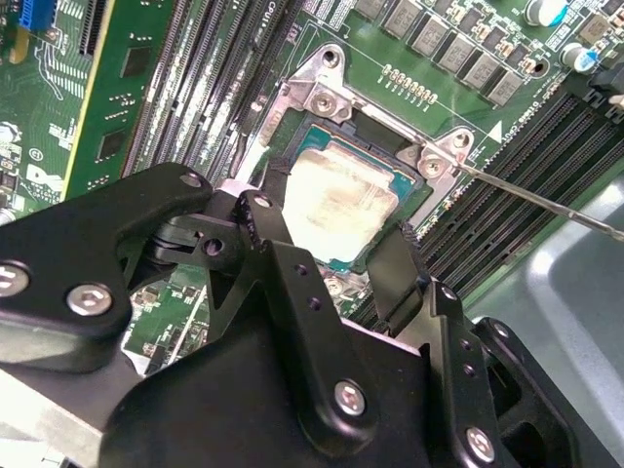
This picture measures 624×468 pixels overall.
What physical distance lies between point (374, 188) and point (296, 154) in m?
0.032

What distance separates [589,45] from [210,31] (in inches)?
4.76

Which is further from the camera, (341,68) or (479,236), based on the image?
(479,236)

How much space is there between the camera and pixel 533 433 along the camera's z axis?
3.61 inches

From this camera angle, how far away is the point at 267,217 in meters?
0.105

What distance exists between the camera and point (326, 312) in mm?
77

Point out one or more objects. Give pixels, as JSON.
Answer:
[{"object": "thin wire locking lever", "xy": [545, 203]}]

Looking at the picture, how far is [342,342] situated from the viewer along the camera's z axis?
71 millimetres

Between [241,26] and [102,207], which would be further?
[241,26]

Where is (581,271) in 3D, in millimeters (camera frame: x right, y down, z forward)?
(107, 16, 151)

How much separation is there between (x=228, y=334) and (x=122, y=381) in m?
0.020

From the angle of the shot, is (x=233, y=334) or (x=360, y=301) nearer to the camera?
(x=233, y=334)

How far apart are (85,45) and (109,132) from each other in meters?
0.027

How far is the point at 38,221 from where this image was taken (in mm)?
68

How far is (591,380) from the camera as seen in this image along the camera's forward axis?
129 millimetres

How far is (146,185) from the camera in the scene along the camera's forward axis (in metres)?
0.092

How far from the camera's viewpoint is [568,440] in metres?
0.084

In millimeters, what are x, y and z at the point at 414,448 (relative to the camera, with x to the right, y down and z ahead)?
(19, 38, 68)
